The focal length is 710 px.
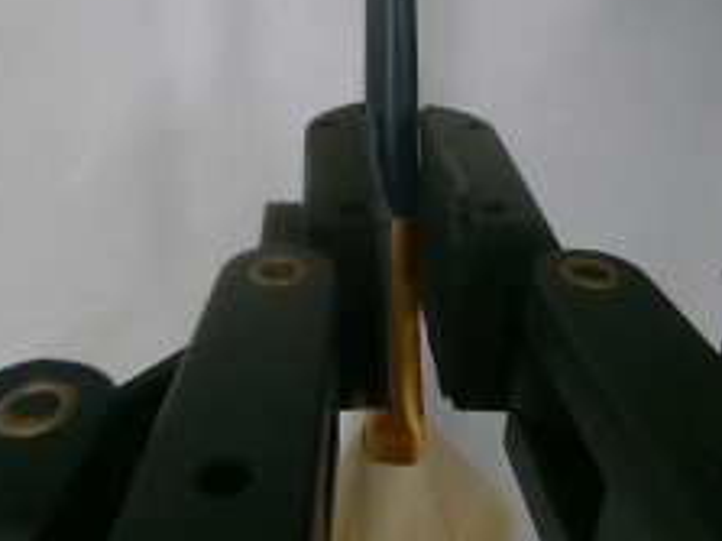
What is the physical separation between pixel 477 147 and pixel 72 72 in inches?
4.18

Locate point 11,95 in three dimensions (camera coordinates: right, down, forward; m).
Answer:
(-0.080, -0.040, 0.158)

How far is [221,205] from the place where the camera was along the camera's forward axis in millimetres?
159

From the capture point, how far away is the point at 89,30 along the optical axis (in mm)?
162

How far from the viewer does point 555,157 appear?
16.9 cm

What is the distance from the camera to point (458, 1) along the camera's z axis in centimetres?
17.4

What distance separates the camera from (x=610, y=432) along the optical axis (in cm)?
6.3

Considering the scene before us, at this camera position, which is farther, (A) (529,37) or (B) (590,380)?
(A) (529,37)

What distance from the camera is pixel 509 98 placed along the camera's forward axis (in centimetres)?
17.0

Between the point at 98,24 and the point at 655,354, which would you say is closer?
the point at 655,354

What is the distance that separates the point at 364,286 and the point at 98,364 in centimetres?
8.6

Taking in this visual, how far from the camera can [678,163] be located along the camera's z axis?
0.172 meters

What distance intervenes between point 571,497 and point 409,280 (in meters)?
0.040

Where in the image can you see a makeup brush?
(390, 89)

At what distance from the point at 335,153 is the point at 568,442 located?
0.164 feet

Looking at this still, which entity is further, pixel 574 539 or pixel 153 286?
pixel 153 286

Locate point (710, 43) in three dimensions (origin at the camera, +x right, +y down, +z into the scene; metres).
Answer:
(0.090, -0.059, 0.179)

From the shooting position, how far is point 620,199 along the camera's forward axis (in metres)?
0.168
